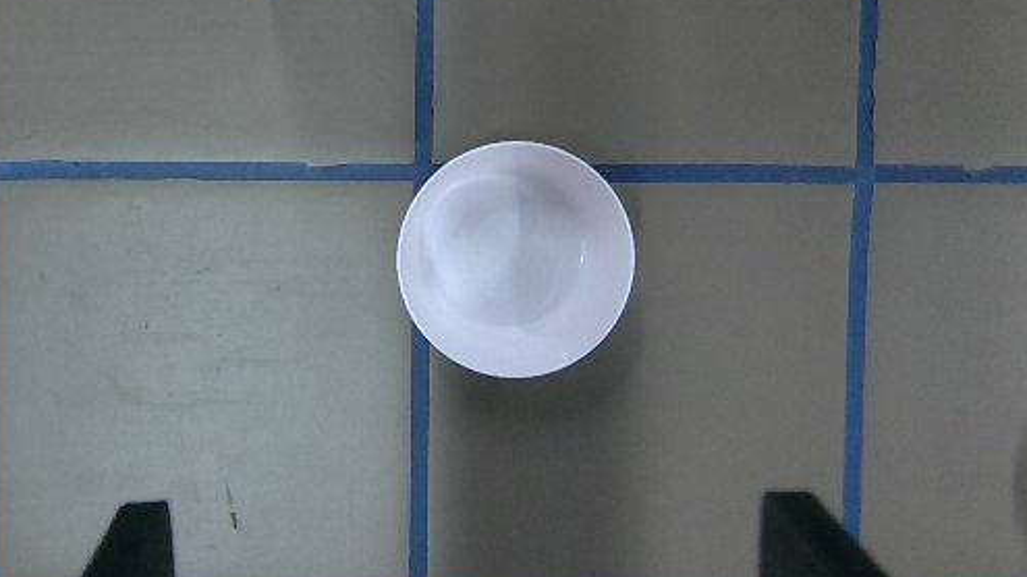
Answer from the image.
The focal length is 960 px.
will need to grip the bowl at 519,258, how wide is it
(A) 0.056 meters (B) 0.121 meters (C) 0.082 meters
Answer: B
